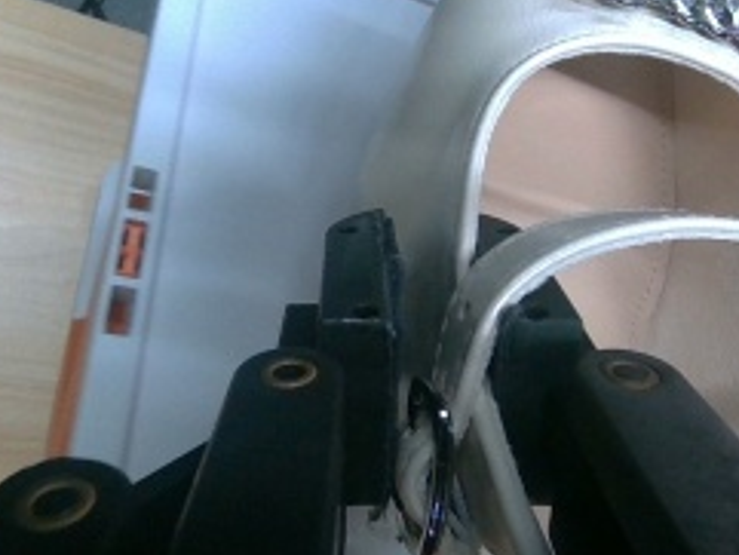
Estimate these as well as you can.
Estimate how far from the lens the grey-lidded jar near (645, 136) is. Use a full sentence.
This image doesn't seem to have a grey-lidded jar in it.
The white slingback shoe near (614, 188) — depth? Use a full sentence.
As far as I can tell, the white slingback shoe near (614, 188) is 0.159 metres from the camera.
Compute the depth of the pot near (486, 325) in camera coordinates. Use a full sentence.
I can't answer that: there isn't a pot in the photo.
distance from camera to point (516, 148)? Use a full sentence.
Point (516, 148) appears at a camera distance of 0.145 metres.
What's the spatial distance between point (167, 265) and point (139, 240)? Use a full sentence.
A straight line from point (167, 265) to point (139, 240) would be 0.008 metres long.
